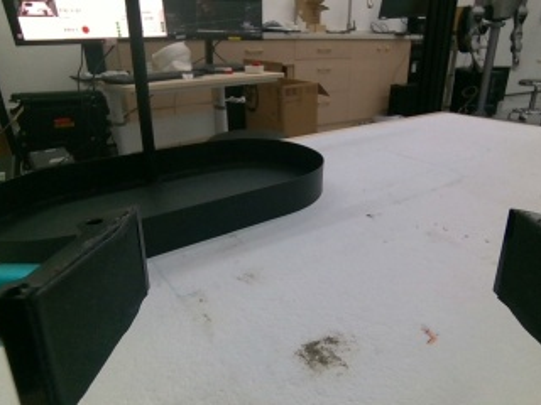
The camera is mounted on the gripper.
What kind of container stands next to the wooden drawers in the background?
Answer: A cardboard box
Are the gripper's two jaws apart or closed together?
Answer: Apart
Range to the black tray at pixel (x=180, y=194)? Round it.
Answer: 1 foot
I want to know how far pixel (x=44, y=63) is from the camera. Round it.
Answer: 9 feet
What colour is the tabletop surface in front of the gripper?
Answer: White
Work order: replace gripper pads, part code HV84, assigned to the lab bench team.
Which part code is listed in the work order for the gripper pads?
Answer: HV84
